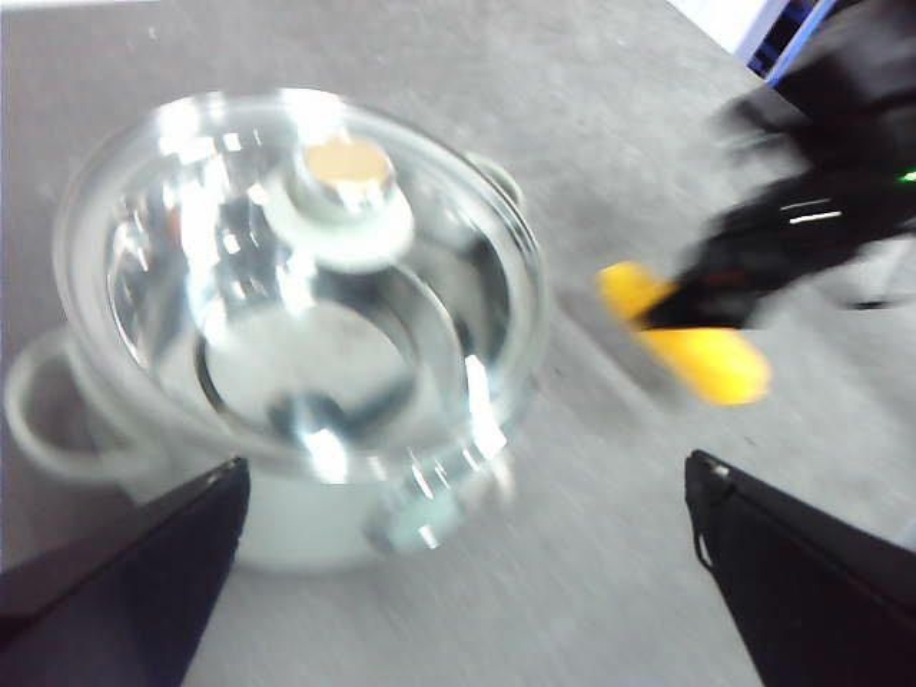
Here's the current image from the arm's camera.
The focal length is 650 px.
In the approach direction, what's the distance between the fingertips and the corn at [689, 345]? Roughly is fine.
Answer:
30 cm
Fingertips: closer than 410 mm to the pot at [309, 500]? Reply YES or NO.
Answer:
YES
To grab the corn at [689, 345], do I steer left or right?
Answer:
right
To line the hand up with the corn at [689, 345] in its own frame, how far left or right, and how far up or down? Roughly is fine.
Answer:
15 cm to the right, 8 cm down
